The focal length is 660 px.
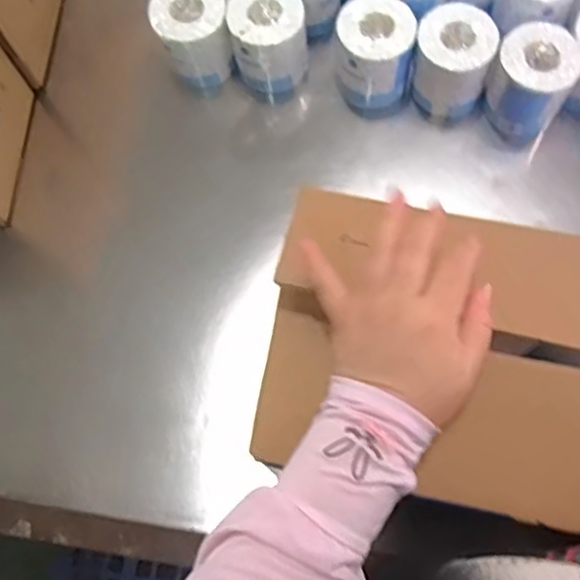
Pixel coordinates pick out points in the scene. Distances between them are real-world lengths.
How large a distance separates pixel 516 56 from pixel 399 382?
556 millimetres

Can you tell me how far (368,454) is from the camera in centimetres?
37.7

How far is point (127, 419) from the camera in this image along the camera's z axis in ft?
2.742

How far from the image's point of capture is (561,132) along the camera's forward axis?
87.0cm

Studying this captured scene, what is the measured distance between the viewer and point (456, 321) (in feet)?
1.285

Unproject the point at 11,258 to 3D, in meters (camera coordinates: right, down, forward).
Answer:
(-0.388, -0.044, 0.934)

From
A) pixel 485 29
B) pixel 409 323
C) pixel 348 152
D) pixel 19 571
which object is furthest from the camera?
pixel 19 571

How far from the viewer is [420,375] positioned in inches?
15.55

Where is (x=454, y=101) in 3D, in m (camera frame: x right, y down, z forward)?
(0.218, -0.249, 0.858)

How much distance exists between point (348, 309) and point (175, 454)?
447 mm

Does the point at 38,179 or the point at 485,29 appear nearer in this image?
the point at 485,29

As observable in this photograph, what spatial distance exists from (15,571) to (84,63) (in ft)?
3.057

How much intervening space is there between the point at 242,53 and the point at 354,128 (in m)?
0.180

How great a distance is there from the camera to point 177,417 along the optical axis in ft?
2.649

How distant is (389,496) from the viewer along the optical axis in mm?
382

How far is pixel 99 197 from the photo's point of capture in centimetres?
106.5

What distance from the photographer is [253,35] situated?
32.49 inches

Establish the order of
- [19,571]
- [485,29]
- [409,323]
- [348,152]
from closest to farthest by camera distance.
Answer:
[409,323]
[485,29]
[348,152]
[19,571]

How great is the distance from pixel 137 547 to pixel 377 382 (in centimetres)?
32.2

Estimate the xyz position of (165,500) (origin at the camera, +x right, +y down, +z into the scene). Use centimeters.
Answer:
(-13.6, 23.0, 73.9)

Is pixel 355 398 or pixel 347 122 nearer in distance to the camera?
pixel 355 398

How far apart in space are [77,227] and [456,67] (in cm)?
59.6

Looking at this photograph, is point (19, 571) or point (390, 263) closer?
point (390, 263)
